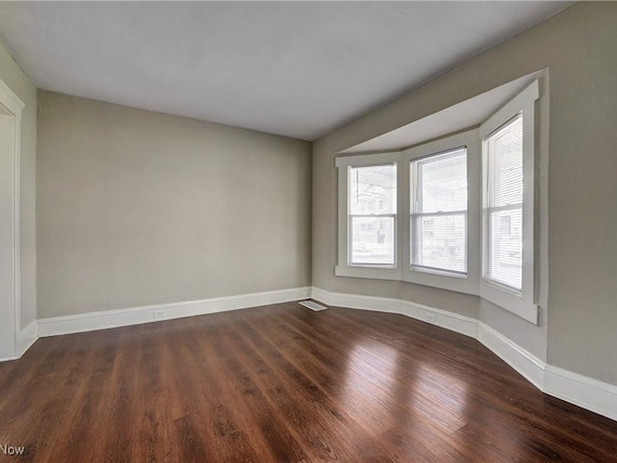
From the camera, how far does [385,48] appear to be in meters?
2.31

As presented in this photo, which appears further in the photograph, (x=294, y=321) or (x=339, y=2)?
(x=294, y=321)

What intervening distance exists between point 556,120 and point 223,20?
97.1 inches

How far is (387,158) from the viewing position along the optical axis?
12.9ft

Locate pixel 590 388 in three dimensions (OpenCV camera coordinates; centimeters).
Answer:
(183, 102, 180)

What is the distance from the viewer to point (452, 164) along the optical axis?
330 cm

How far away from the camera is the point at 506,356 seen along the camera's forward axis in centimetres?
243

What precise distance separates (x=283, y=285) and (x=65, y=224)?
9.38 feet

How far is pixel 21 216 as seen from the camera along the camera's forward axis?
2.68m

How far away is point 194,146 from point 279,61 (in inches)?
74.1

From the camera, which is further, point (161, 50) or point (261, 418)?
point (161, 50)

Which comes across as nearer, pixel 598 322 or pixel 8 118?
pixel 598 322

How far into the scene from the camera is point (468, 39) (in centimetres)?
221

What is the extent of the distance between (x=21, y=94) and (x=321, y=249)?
3.83 meters

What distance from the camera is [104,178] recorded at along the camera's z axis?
10.9 ft

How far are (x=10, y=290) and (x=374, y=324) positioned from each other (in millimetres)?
3635

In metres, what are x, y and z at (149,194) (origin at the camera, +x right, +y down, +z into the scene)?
(-2.00, -0.46, 3.56)

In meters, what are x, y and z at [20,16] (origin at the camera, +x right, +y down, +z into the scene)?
(-2.04, -1.52, 2.02)

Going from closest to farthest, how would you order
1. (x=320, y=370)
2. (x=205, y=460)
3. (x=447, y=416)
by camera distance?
1. (x=205, y=460)
2. (x=447, y=416)
3. (x=320, y=370)

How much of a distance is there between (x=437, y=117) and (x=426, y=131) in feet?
1.33

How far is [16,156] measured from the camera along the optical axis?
259 cm

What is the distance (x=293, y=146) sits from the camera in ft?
15.2

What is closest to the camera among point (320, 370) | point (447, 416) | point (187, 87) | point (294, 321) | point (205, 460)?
point (205, 460)
